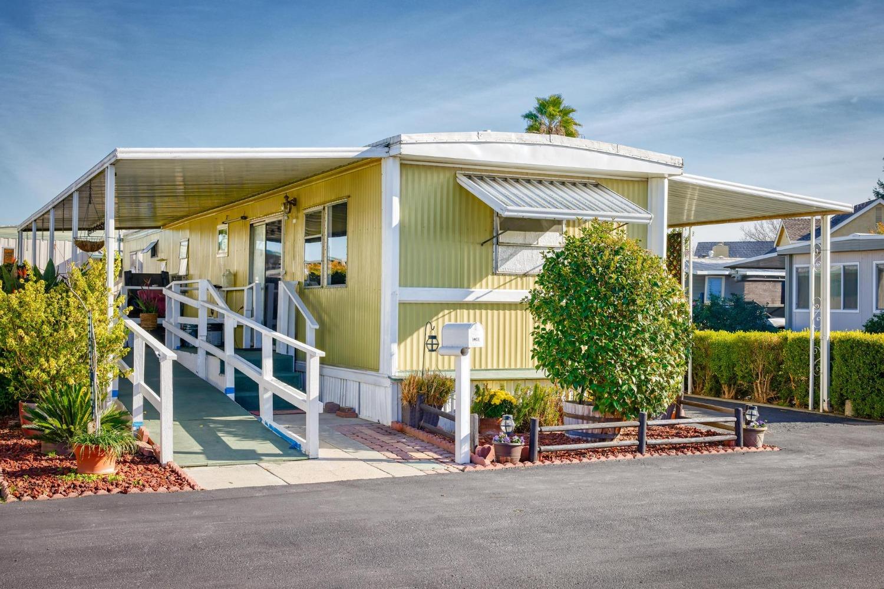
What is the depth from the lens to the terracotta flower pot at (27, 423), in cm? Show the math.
Edge pixels: (24, 402), (31, 437)
Real span across the line of sight ~ 36.4 cm
Span in pixels = sqrt((31 - 24)**2 + (437 - 402)**2) = 36 px
Focal length ~ 810 px
Depth = focal length * real span / span in pixels = 810 * 36.4 / 36 = 819.0 cm
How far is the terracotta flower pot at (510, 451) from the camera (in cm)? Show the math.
Edge pixels: (493, 445), (524, 445)
Real span across the line of sight ~ 29.2 cm
Span in pixels = 524 - 493 = 31 px
Depth = focal length * real span / span in pixels = 810 * 29.2 / 31 = 763.0 cm
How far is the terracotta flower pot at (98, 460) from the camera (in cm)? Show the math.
Edge pixels: (75, 456), (117, 459)
Real span across the line of sight ~ 33.7 cm
Span in pixels = sqrt((117 - 75)**2 + (459 - 456)**2) = 42 px
Depth = focal length * real span / span in pixels = 810 * 33.7 / 42 = 649.9 cm
